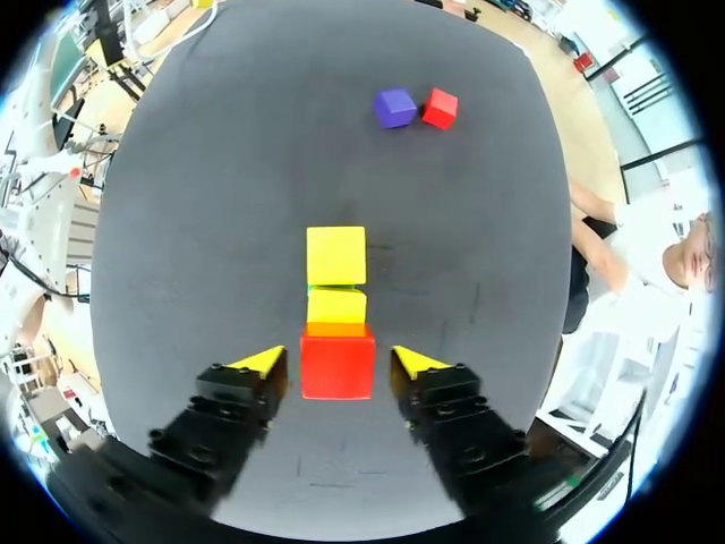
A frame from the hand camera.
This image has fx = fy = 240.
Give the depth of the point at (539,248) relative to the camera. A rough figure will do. 218 mm
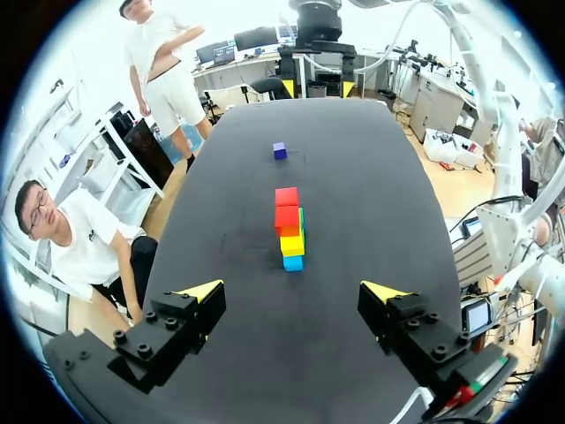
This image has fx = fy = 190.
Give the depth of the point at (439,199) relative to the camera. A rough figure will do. 1188 mm
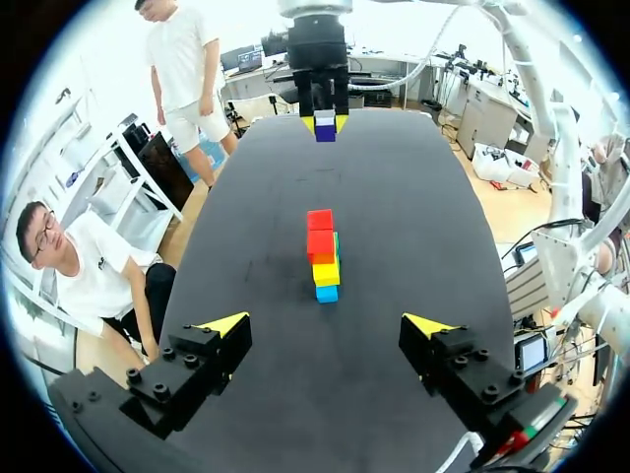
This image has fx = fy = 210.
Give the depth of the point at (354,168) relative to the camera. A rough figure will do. 471 mm
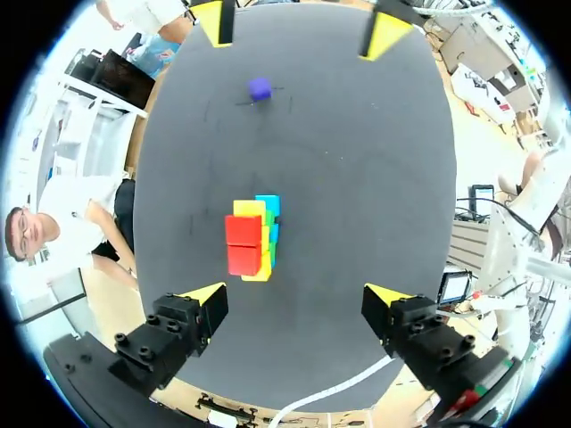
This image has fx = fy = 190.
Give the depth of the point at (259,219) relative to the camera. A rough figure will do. 190 mm
